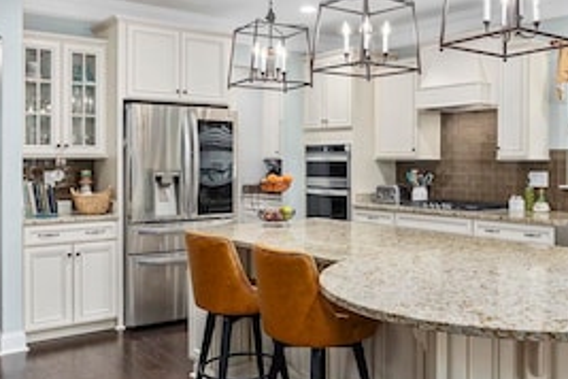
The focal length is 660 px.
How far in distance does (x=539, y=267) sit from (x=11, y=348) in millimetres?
3698

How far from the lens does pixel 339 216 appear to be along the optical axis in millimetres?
6148

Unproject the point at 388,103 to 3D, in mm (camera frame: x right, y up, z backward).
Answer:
(978, 799, -5987)

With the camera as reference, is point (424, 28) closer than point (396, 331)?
No

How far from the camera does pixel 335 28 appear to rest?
631 cm

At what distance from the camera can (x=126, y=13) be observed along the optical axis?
5.68 metres

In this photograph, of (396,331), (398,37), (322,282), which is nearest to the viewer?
(322,282)

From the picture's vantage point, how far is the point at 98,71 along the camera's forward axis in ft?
18.0

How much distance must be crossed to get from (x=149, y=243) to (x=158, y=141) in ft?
2.64

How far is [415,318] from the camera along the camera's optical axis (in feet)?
5.74

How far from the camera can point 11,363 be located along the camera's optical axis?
14.9ft

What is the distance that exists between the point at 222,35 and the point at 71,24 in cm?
121

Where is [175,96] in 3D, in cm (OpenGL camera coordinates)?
(-86, 76, -552)

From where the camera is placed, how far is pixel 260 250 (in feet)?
9.07

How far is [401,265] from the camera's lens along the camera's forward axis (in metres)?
2.55

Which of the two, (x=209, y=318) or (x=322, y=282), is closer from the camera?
(x=322, y=282)

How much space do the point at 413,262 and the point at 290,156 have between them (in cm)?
421

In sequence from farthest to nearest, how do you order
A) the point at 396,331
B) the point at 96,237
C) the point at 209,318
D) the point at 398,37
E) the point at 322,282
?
the point at 398,37 → the point at 96,237 → the point at 209,318 → the point at 396,331 → the point at 322,282

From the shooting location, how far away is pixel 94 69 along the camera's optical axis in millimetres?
5480

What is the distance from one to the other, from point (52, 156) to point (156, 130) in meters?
0.79

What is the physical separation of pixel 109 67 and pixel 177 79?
1.74 ft

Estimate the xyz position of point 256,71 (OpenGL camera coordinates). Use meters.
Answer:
(-0.14, 0.66, -3.69)

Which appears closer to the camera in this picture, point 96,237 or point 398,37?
point 96,237
